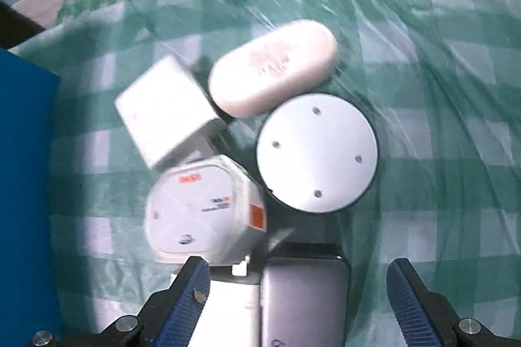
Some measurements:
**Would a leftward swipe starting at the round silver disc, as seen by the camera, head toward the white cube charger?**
yes

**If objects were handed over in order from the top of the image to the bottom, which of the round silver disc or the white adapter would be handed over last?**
the white adapter

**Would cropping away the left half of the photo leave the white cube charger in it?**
no

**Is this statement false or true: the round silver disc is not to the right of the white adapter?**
false

